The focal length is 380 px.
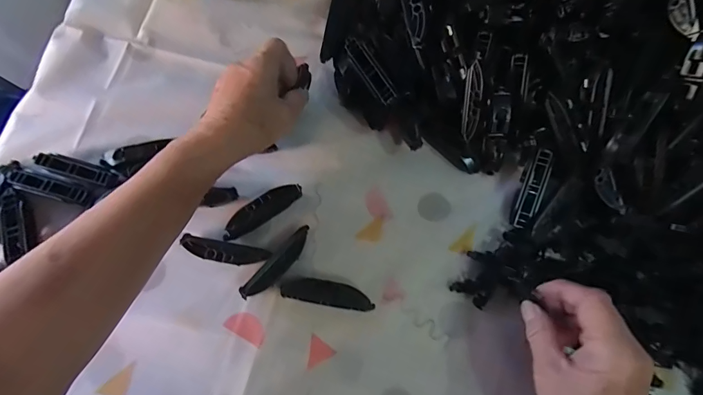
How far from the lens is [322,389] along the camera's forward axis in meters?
0.322

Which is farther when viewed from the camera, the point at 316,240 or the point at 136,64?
the point at 136,64

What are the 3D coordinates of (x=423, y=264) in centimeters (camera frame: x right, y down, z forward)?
(6.7, 6.2, 35.2)

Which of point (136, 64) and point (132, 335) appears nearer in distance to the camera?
point (132, 335)

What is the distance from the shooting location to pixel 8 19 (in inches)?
25.84

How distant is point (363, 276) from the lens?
0.346 metres

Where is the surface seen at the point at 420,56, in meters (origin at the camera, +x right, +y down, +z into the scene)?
(0.065, -0.132, 0.353)

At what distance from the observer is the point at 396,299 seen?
0.342m

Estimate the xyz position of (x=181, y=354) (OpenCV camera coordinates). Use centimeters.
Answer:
(-14.8, 13.6, 32.8)

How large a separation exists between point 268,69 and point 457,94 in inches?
6.81

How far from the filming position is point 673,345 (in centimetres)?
32.4

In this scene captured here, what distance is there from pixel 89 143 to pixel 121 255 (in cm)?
18.3

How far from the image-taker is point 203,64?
1.334ft

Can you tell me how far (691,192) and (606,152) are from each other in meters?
0.084

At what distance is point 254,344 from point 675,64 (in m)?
0.434

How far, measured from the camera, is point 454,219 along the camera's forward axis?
0.364 m

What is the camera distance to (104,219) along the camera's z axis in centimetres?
24.9

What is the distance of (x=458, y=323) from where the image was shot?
33.7cm

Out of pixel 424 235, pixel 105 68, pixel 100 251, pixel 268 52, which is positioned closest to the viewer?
pixel 100 251

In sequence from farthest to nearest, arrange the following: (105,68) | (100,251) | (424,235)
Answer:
1. (105,68)
2. (424,235)
3. (100,251)

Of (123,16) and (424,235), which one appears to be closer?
(424,235)

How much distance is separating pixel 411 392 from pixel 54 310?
26.7 centimetres

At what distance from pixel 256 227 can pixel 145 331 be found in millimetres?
129
